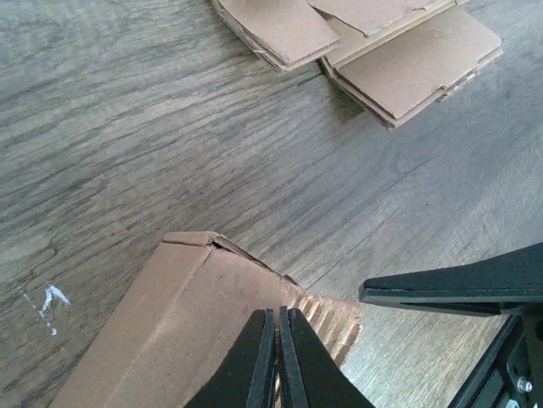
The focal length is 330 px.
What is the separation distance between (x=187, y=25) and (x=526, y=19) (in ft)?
1.373

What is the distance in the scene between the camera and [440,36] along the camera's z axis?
282 mm

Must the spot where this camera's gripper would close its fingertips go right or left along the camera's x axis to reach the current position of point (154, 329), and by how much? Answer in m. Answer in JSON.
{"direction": "left", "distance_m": 0.039}

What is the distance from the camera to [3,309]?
0.488 feet

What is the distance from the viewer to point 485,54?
0.923 ft

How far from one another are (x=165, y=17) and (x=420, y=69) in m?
0.187

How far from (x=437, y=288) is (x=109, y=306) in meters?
0.153

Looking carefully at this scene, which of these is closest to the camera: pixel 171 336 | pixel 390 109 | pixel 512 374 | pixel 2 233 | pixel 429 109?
pixel 171 336

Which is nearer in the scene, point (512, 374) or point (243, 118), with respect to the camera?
point (243, 118)

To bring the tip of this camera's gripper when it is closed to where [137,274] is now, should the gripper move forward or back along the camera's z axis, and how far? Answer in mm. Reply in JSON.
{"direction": "forward", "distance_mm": 81}

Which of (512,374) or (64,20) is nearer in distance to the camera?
(64,20)

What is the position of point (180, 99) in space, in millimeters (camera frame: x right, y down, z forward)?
(-55, -63, 192)

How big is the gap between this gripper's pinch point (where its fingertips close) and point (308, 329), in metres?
0.021

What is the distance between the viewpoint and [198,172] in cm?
19.5

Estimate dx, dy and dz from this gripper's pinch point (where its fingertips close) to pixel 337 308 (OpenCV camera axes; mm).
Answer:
(18, -5, 2)

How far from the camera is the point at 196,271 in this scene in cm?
10.5

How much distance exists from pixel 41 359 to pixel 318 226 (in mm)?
171

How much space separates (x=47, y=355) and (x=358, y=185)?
0.216 m

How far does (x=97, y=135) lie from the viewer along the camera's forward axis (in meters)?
0.171

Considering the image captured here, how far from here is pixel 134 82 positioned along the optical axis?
0.181 meters

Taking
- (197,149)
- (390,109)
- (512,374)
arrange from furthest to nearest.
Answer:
(512,374), (390,109), (197,149)

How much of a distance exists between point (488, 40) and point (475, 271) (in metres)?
0.288

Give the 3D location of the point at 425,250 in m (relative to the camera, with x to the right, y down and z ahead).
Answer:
(0.131, 0.038, 0.287)

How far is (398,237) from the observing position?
0.891 feet

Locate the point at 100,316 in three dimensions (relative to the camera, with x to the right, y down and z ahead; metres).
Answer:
(-0.088, 0.055, 0.167)

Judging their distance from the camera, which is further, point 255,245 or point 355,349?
point 355,349

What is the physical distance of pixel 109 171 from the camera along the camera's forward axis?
0.172 meters
